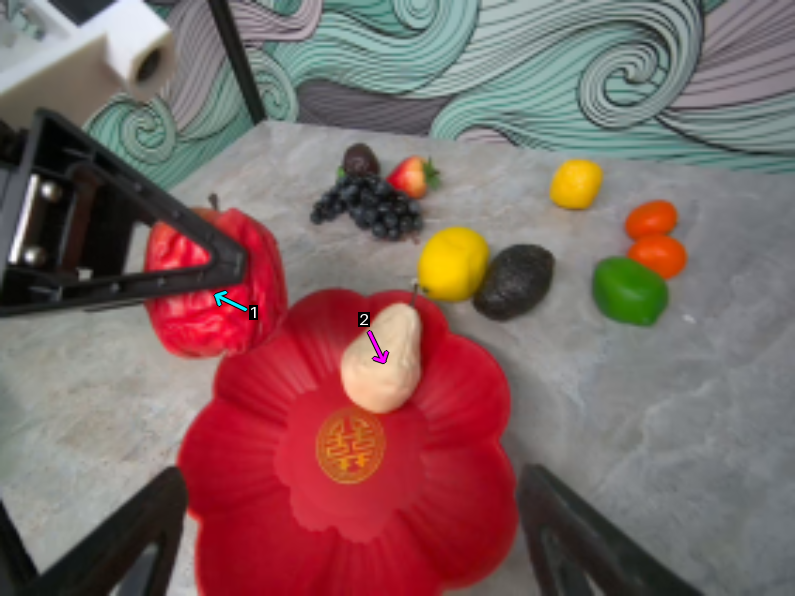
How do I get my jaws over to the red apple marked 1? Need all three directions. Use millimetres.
left by 56 mm; up by 22 mm; forward by 68 mm
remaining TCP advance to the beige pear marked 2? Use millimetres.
approx. 150 mm
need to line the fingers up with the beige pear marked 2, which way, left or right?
right
